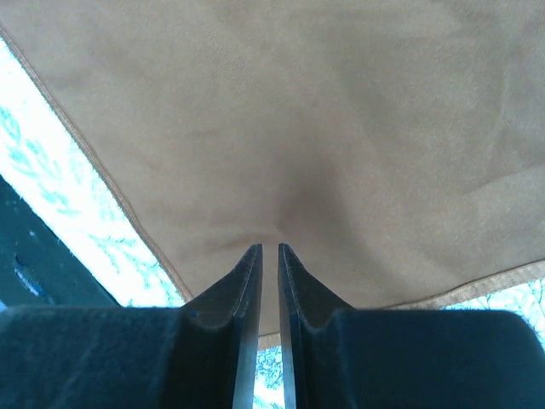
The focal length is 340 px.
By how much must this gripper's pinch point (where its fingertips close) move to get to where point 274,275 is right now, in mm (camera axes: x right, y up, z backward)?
(2, -18, -36)

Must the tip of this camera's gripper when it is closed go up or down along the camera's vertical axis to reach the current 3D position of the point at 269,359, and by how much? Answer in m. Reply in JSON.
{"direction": "down", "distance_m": 0.076}

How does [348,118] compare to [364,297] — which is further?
[364,297]

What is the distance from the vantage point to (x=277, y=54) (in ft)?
0.469

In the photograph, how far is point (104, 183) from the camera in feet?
0.671

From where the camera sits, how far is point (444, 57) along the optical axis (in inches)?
4.84

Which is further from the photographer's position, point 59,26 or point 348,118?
point 59,26

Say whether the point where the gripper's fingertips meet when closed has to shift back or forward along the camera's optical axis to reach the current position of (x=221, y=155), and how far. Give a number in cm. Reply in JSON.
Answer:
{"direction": "forward", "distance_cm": 2.0}

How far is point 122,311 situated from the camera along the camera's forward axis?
0.112 feet

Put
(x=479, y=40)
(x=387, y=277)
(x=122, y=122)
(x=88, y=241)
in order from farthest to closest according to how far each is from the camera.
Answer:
1. (x=88, y=241)
2. (x=122, y=122)
3. (x=387, y=277)
4. (x=479, y=40)

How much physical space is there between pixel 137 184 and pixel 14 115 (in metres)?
0.097

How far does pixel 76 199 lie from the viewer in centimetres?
21.8

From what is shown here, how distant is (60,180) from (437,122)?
0.221 meters

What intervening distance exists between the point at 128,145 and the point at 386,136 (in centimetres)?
13.8

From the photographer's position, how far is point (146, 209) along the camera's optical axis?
0.656 ft

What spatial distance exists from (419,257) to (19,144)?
252mm

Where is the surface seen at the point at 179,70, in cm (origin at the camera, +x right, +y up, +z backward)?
(-4.5, 6.7, -16.1)

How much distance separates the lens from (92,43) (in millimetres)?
172

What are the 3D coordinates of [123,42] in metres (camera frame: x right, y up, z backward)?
(-0.074, 0.083, -0.165)

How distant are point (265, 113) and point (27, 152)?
0.559 feet

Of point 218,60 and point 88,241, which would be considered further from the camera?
point 88,241

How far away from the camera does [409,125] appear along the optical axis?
135mm

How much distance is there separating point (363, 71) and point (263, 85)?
4.3 centimetres

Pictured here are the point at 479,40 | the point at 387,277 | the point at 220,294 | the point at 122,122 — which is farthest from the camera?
the point at 122,122

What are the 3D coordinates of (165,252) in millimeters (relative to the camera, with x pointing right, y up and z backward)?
(-67, -28, -208)

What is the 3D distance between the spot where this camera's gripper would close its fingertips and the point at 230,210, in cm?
4.2

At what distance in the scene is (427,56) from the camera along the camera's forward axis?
0.125 m
